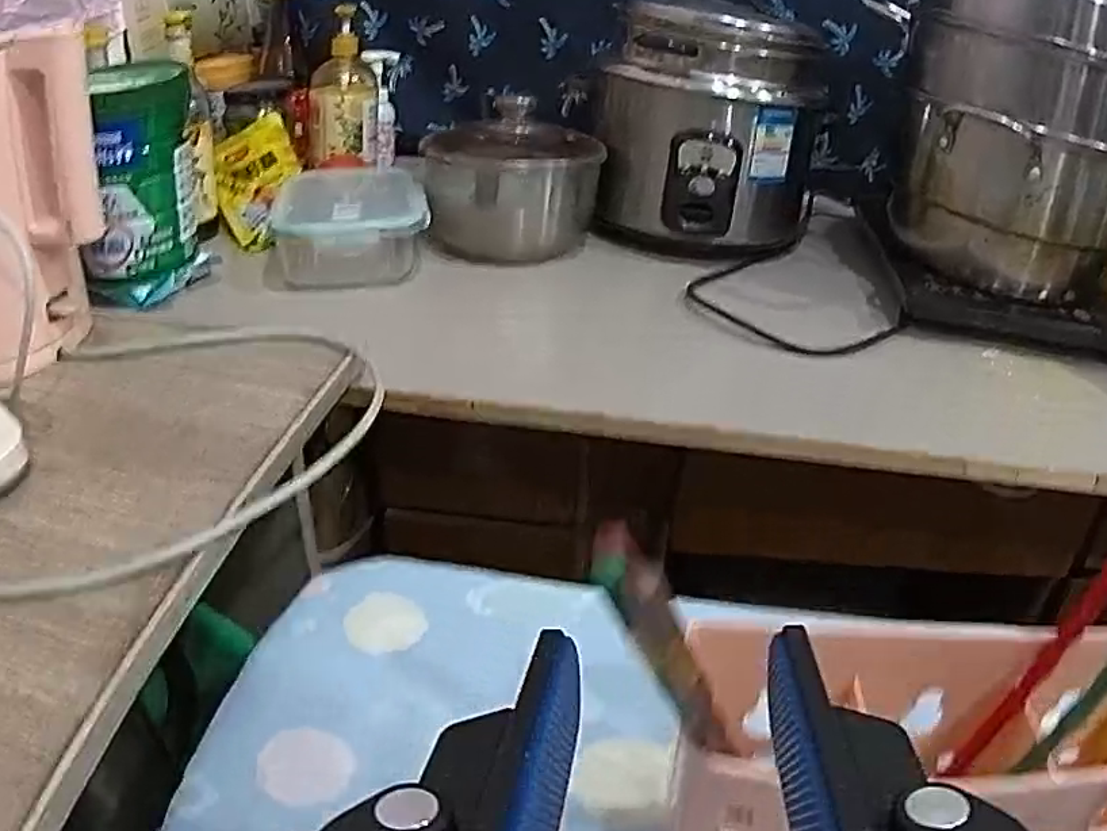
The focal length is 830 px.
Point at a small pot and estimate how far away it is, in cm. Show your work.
Pixel: (514, 187)
Endpoints: (422, 179), (598, 179)
Span in the image = 598 - 422 = 176 px
Physical span ~ 17.2 cm
Depth = focal length * physical span / span in the image = 830 * 17.2 / 176 = 81.1 cm
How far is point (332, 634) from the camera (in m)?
0.415
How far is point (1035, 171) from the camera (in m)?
0.674
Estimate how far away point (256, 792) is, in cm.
32.1
